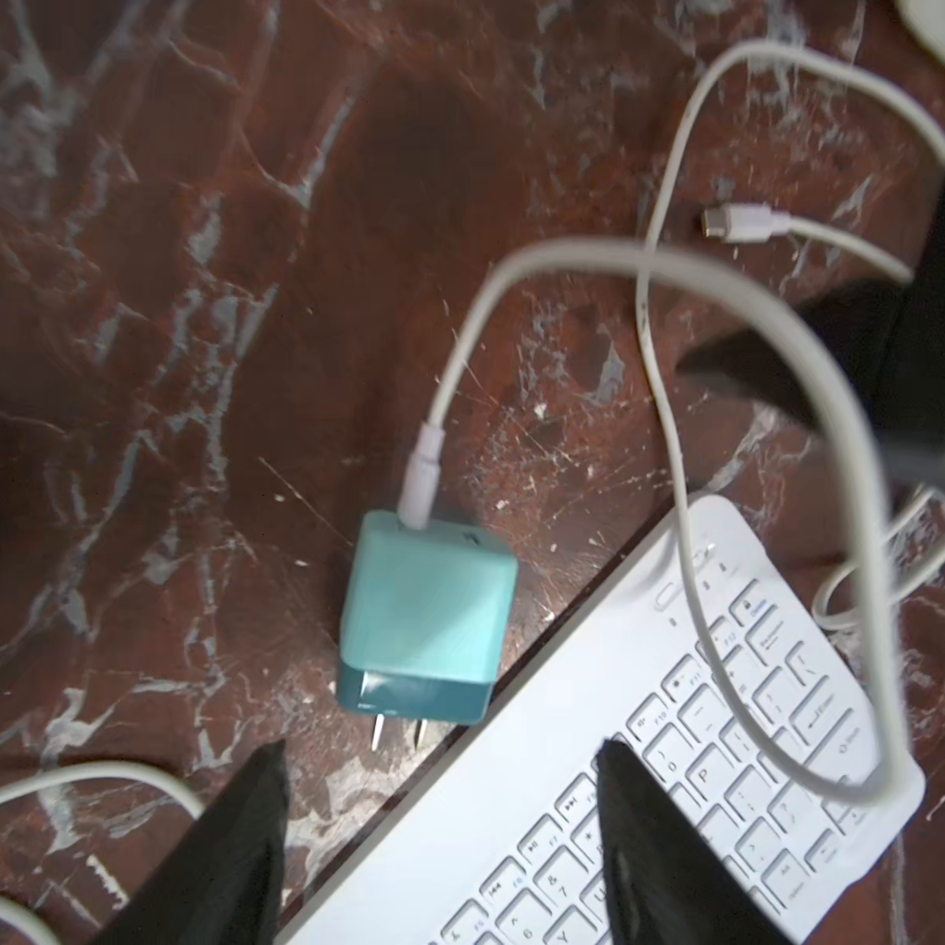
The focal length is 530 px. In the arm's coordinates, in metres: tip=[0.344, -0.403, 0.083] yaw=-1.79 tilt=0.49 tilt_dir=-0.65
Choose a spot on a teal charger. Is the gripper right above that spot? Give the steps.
Teal charger: pixel (426, 613)
Spot straight below the gripper: (409, 679)
Gap right in the image ~ 0.005 m
Gap up in the image ~ 0.015 m
Image right, in the arm's axes = (cos(yaw), sin(yaw)) = (cos(-1.79), sin(-1.79)) = (-0.217, -0.976)
Image up, in the arm's axes = (-sin(yaw), cos(yaw)) = (0.976, -0.217)
Move = gap right * image right + gap up * image up = 0.005 * (-0.217, -0.976) + 0.015 * (0.976, -0.217) = (0.014, -0.008) m
New position = tip + move = (0.344, -0.403) + (0.014, -0.008) = (0.358, -0.411) m
Length of the move = sqrt(0.014**2 + (-0.008)**2) = 0.016 m
Lined up (within 0.02 m)? 0.016 < 0.02, so yes
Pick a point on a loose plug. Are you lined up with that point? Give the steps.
Loose plug: pixel (745, 223)
Spot straight below the gripper: (409, 679)
Gap right in the image ~ 0.111 m
Gap up in the image ~ 0.121 m
Image right, in the arm's axes = (cos(yaw), sin(yaw)) = (cos(-1.79), sin(-1.79)) = (-0.217, -0.976)
Image up, in the arm's axes = (-sin(yaw), cos(yaw)) = (0.976, -0.217)
Move = gap right * image right + gap up * image up = 0.111 * (-0.217, -0.976) + 0.121 * (0.976, -0.217) = (0.094, -0.135) m
New position = tip + move = (0.344, -0.403) + (0.094, -0.135) = (0.438, -0.538) m
Length of the move = sqrt(0.094**2 + (-0.135)**2) = 0.165 m
Lined up (within 0.02 m)? 0.165 >= 0.02, so no
